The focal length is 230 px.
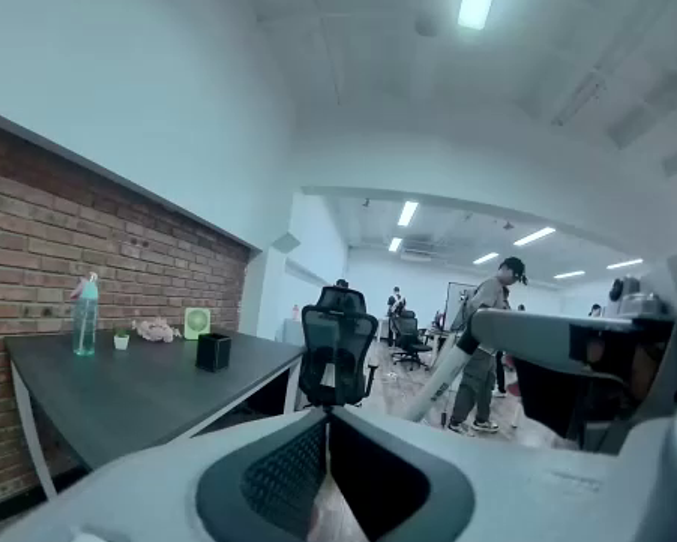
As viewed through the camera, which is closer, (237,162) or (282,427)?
(282,427)

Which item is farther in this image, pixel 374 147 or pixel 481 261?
pixel 481 261

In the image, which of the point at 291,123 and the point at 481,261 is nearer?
the point at 291,123

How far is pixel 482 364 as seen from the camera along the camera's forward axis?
5.891 ft

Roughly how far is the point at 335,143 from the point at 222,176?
1.324 meters

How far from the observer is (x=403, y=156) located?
208.1 centimetres

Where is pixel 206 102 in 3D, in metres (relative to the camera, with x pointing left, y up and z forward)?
(0.751, 1.001, 1.066)

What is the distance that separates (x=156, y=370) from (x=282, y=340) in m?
2.054

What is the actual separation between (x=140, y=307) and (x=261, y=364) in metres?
0.731

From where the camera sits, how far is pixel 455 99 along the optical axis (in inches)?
81.74

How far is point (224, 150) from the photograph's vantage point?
131.1 centimetres

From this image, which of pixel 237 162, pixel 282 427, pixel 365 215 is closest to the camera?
pixel 282 427

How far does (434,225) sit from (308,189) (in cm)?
317.0

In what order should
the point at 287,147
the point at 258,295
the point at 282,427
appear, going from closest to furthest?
the point at 282,427
the point at 258,295
the point at 287,147

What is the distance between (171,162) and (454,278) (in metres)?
5.453

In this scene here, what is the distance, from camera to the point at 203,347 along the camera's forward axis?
70.0 cm

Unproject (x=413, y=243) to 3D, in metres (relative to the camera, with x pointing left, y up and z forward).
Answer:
(-1.758, 0.653, 5.219)

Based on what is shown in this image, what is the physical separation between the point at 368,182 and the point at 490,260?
4.400 meters

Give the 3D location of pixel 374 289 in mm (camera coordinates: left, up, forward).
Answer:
(-845, -416, 5263)

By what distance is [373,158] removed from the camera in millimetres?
2125

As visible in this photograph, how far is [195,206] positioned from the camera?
3.772 feet

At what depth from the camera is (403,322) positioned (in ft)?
15.473

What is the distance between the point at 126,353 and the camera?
0.645 metres
